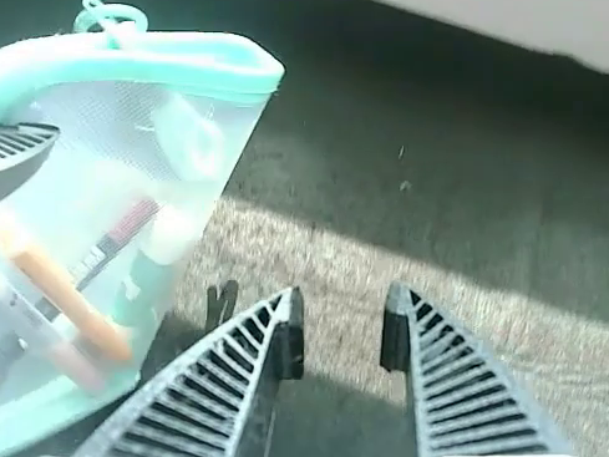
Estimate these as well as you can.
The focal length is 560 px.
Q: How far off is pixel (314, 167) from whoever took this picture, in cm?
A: 43.1
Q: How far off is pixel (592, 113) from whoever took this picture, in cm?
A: 45.5
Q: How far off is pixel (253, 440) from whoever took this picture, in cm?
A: 10.0
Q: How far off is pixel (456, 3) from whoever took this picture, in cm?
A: 48.0
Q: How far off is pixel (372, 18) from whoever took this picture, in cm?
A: 51.6
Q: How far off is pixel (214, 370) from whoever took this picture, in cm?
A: 10.3
